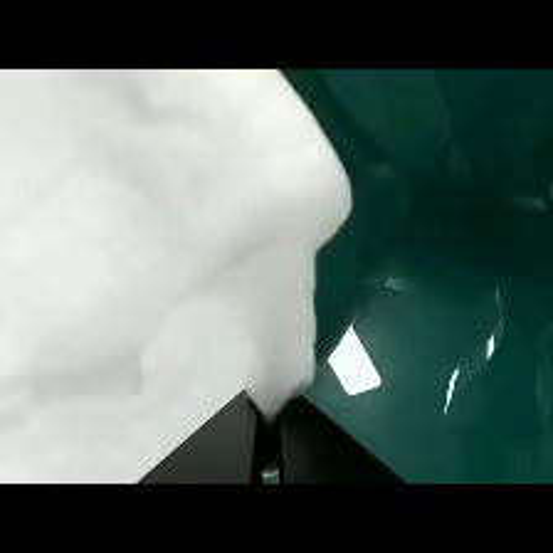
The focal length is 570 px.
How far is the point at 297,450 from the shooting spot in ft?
0.389

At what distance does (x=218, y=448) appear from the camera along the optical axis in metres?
0.119

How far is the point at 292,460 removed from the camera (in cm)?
11.4
